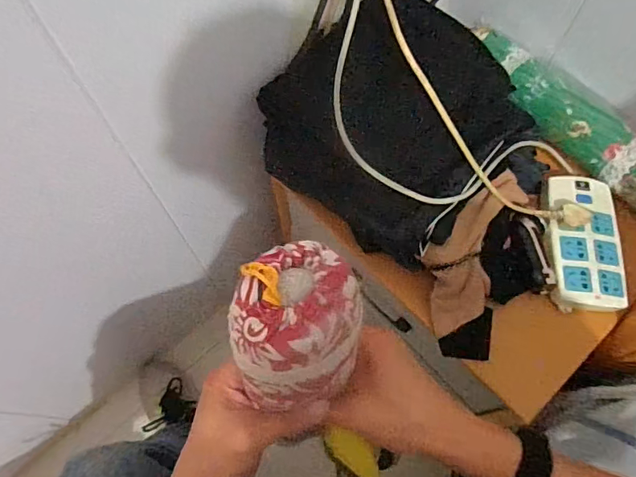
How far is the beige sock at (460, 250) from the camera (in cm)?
59.5
